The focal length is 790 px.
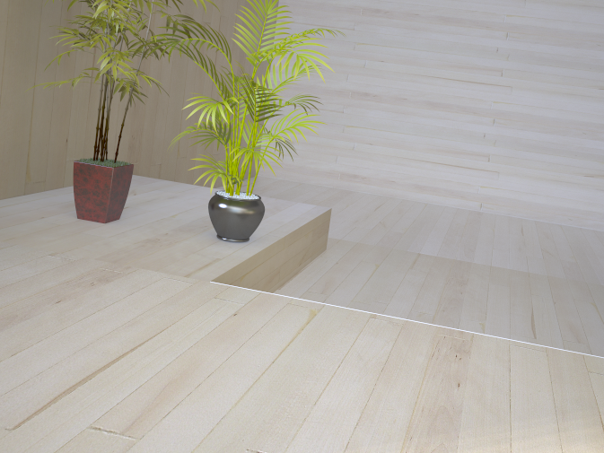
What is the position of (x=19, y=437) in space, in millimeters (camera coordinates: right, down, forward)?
(-563, 418, 1644)

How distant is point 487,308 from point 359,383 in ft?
6.86

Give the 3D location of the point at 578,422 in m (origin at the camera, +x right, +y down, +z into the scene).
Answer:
(0.71, 0.50, 2.06)

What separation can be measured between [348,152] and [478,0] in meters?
1.88

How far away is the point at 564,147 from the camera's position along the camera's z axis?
7163 millimetres

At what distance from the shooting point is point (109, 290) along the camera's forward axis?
268 cm

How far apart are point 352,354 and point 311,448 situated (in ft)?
2.07

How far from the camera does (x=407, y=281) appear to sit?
4425 mm

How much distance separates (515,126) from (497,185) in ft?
1.86

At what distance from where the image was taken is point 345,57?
7543 mm

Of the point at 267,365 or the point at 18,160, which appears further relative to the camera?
the point at 18,160

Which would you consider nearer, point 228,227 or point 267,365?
point 267,365

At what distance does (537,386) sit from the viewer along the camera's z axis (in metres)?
2.29

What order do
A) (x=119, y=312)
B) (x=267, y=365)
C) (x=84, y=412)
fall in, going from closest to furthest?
(x=84, y=412), (x=267, y=365), (x=119, y=312)

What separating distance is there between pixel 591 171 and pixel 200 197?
4075 millimetres

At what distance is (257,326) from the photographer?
2.50 metres

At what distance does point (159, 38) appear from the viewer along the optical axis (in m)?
5.24

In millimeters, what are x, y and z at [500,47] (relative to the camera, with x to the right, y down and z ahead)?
(1829, -1652, 7166)

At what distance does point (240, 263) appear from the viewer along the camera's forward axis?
327 cm

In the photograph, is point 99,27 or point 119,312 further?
point 99,27

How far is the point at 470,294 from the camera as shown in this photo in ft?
14.1

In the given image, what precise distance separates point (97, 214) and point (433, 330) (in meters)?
1.73

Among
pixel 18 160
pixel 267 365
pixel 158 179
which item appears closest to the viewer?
pixel 267 365
